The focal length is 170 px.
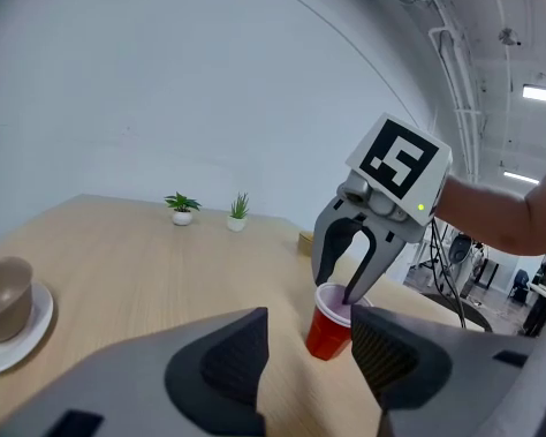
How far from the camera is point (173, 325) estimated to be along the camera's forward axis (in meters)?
0.19

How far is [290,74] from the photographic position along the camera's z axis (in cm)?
81.6

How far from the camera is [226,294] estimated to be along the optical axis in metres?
0.27

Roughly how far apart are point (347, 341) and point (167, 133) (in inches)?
36.05

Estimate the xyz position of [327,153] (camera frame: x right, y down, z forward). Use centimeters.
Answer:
(34.8, -42.8, 105.9)

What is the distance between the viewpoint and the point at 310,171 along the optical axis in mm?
1039

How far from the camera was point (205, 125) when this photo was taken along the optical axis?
744 mm

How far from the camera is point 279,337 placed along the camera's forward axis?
205 mm

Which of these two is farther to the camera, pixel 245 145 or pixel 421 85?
pixel 421 85

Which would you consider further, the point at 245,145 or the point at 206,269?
the point at 245,145

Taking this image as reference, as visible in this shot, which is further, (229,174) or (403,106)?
(403,106)

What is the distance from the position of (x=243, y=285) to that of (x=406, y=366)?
298mm

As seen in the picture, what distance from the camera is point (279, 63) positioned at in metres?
0.77

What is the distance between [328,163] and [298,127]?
314 mm

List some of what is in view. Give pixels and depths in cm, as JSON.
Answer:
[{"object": "red cup", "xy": [328, 338], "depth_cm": 16.0}]

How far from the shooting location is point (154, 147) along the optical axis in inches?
26.71

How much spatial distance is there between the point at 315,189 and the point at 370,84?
1015 mm

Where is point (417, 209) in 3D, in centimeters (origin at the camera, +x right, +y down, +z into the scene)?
(10.5, -0.8, 10.0)
